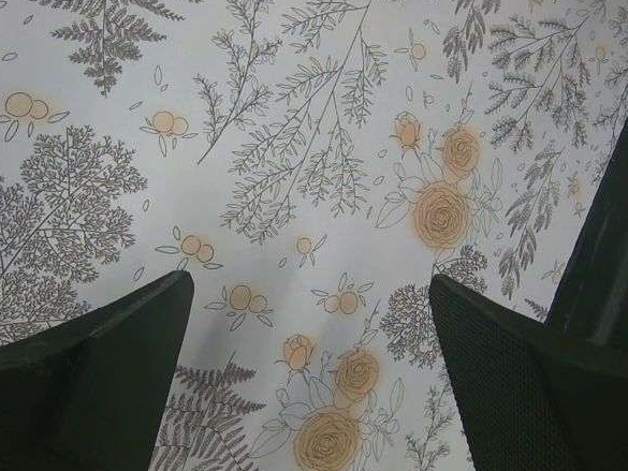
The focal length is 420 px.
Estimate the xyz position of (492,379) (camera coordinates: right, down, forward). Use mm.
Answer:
(41, 33, 98)

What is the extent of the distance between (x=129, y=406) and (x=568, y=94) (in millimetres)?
316

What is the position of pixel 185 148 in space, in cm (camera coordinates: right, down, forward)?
(-6.3, -4.2, 20.4)

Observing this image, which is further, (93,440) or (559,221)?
(559,221)

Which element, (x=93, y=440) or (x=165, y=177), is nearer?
(x=93, y=440)

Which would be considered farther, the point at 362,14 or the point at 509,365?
the point at 362,14

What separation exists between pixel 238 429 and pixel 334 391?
0.182 ft

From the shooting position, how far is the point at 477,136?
0.854 ft

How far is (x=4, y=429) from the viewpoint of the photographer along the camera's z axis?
0.201ft

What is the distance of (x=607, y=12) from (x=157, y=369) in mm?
361

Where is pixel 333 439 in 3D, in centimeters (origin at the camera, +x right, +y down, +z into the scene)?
(1.1, 11.6, 23.9)

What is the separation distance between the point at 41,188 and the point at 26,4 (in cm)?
7.9

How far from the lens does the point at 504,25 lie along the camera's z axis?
0.26 meters

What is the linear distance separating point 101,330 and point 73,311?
120 millimetres

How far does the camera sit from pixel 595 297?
302 mm

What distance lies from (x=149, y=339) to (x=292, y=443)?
14.9cm

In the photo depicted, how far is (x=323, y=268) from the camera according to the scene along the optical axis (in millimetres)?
231

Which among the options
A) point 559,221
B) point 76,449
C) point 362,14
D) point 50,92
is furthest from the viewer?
point 559,221

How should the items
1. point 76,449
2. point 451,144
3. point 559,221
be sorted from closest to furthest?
point 76,449 → point 451,144 → point 559,221

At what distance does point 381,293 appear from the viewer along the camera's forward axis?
24.4 cm

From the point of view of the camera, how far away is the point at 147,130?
0.20 metres

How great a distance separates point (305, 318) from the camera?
229 millimetres

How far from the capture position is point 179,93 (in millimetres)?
202
